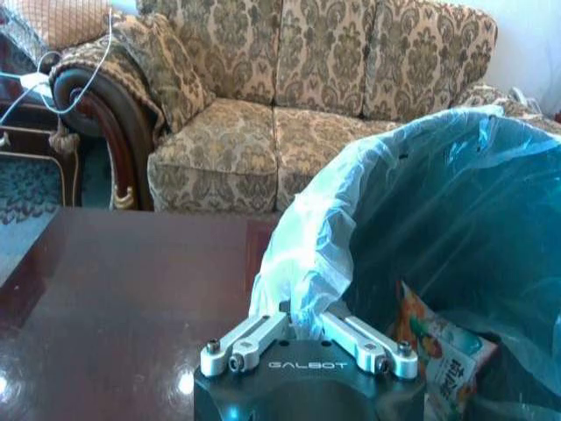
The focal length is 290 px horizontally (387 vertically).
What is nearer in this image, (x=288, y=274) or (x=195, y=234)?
(x=288, y=274)

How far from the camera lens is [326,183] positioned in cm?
20.7

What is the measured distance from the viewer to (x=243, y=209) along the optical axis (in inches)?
47.11

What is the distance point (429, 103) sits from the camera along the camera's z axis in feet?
5.542

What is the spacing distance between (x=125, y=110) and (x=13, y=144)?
0.541 metres

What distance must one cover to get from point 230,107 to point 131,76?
1.630 ft

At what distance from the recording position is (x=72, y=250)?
2.100ft

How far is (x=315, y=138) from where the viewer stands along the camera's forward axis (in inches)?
53.49

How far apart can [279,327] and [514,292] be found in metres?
0.251

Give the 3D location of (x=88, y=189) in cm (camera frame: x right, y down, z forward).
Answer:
(-102.7, -8.6, 148.6)

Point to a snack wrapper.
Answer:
(437, 352)

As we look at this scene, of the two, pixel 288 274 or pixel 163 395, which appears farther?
pixel 163 395

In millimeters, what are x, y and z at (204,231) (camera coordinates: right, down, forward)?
(-207, 37, 745)

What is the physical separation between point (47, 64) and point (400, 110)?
1791mm

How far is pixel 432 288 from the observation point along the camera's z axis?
12.05 inches

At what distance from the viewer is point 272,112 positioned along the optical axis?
1.556 meters

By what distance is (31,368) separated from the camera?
1.492ft

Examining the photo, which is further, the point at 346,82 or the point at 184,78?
the point at 346,82

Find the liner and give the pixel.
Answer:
(316, 254)
